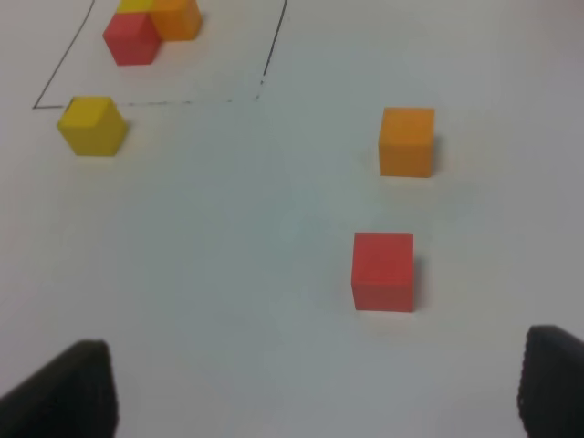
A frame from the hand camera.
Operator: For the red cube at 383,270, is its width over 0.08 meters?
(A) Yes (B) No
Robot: (B) No
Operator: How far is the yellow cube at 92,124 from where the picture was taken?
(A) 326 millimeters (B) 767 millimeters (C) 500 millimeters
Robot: (C) 500 millimeters
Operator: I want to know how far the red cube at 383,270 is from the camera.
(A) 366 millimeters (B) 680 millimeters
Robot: (A) 366 millimeters
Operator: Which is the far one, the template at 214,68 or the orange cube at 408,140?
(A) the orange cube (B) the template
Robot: (B) the template
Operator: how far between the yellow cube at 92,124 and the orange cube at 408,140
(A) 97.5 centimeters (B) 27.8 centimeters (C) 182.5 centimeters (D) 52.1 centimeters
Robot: (B) 27.8 centimeters
